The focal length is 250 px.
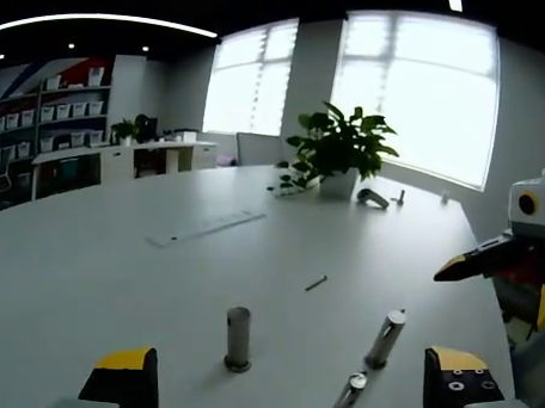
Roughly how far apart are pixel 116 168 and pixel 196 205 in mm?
2265

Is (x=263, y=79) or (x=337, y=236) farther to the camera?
(x=263, y=79)

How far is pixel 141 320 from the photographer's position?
23.6 cm

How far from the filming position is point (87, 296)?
0.822 ft

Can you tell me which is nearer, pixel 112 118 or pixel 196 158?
pixel 196 158

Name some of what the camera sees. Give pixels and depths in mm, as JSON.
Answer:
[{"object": "potted plant", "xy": [335, 153], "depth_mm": 868}]

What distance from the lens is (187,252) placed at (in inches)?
15.82

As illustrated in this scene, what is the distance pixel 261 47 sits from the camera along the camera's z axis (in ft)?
10.672

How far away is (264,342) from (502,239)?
313 millimetres

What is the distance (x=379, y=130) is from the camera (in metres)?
0.849

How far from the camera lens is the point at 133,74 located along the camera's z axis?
4.074 metres

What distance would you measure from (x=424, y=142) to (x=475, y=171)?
0.569 meters

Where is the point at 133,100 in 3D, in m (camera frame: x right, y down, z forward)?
(-2.756, -2.156, 4.231)

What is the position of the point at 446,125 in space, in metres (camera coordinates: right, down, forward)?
(1.617, -0.817, 1.928)

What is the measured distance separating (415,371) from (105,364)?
279 mm

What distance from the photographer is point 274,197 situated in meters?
0.813

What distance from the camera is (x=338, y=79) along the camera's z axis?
2.547 m

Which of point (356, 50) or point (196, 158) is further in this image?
point (196, 158)
